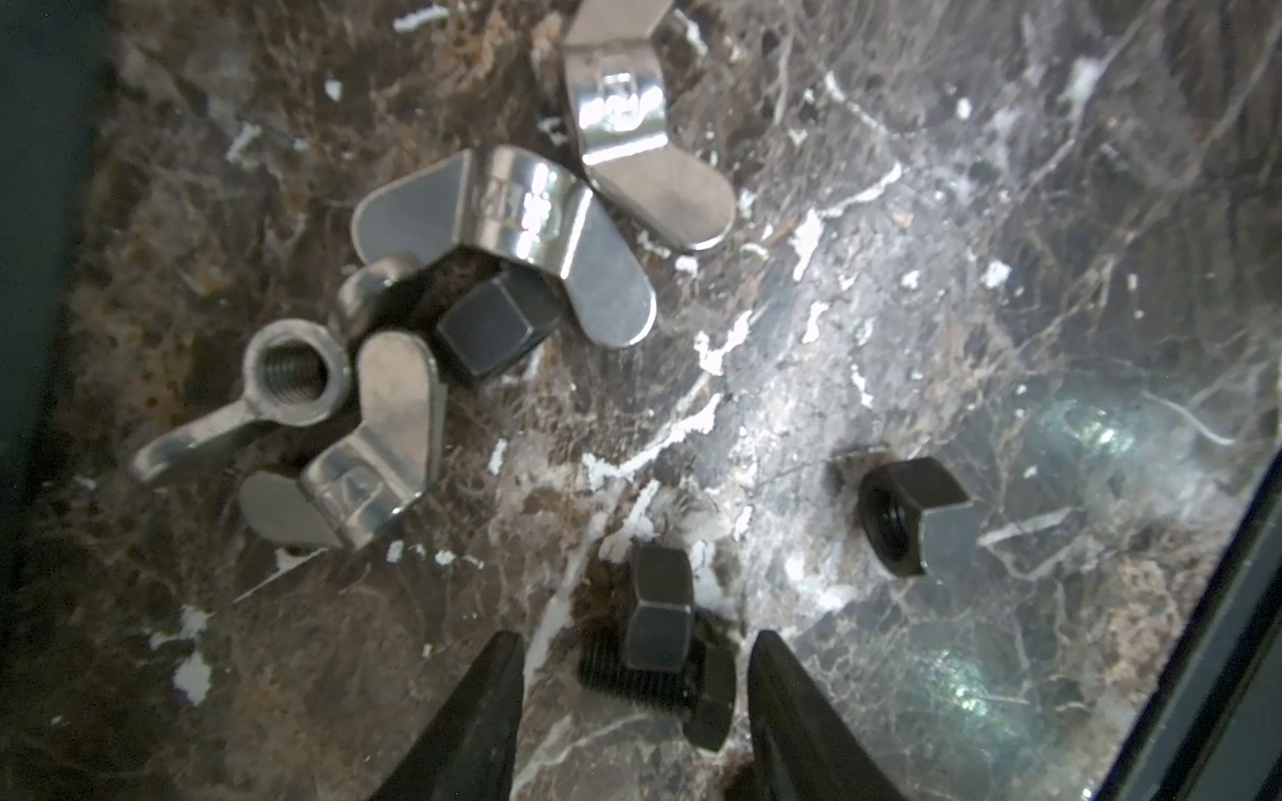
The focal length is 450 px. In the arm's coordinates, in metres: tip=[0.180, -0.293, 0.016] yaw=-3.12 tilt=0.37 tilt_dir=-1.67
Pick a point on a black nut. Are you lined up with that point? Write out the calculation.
Black nut: at (903, 512)
Going straight down, the gripper lands at: (630, 635)
Error right in the image ≈ 0.052 m
Error up in the image ≈ 0.031 m
Image right, in the arm's axes = (cos(yaw), sin(yaw)) = (cos(-3.12), sin(-3.12)) = (-1.000, -0.022)
Image up, in the arm's axes = (-sin(yaw), cos(yaw)) = (0.022, -1.000)
Move = error right * image right + error up * image up = 0.052 * (-1.000, -0.022) + 0.031 * (0.022, -1.000) = (-0.051, -0.032) m
New position = tip + move = (0.180, -0.293) + (-0.051, -0.032) = (0.129, -0.325) m
Distance to move = sqrt((-0.051)^2 + (-0.032)^2) = 0.060 m
Lined up (within 0.02 m)? 0.060 >= 0.02, so no
